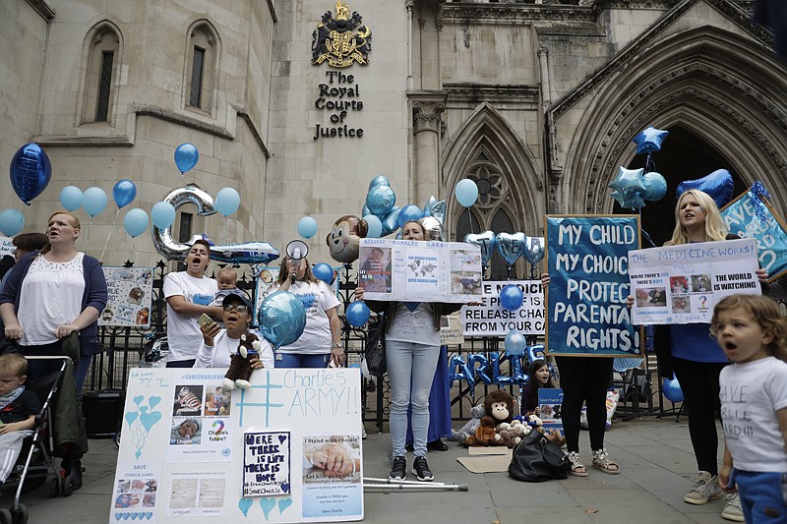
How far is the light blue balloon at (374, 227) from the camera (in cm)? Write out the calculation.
Edge pixels: (372, 214), (372, 238)
True span ≈ 29.1 cm
Apparent span = 238 - 214 = 24 px
Focal length ≈ 510 px
Distance = focal length · true span / apparent span = 510 · 29.1 / 24 = 618.4 cm
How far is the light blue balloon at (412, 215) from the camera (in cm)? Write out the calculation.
Edge pixels: (398, 221), (422, 212)
True span ≈ 30.5 cm
Apparent span = √((422 - 398)² + (221 - 212)²) = 26 px
Distance = focal length · true span / apparent span = 510 · 30.5 / 26 = 598.3 cm
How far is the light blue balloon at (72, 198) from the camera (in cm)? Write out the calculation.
Edge pixels: (71, 185), (71, 211)
True span ≈ 36.1 cm
Apparent span = 211 - 185 = 26 px
Distance = focal length · true span / apparent span = 510 · 36.1 / 26 = 708.1 cm
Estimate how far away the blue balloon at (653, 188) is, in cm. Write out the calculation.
Edge pixels: (654, 171), (654, 201)
True span ≈ 32.1 cm
Apparent span = 201 - 171 = 30 px
Distance = focal length · true span / apparent span = 510 · 32.1 / 30 = 545.7 cm
